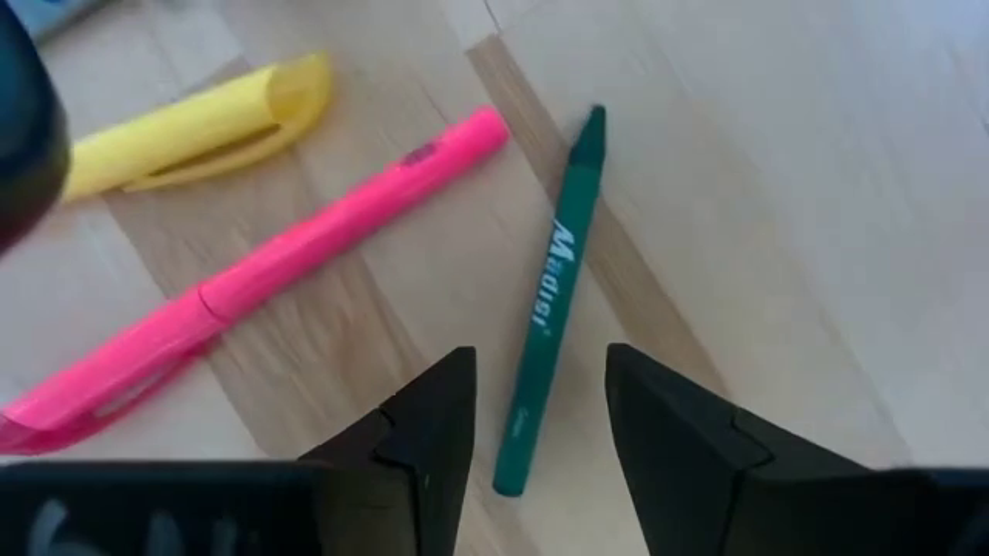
> Tallying items from right to left across the image, does the dark green marker at (549, 317) get tallied before the pink marker at (248, 278)?
A. no
B. yes
B
> To slide the dark green marker at (549, 317) horizontally in the image until it touches the pink marker at (248, 278), which way does the dark green marker at (549, 317) move, left or right?
A. left
B. right
A
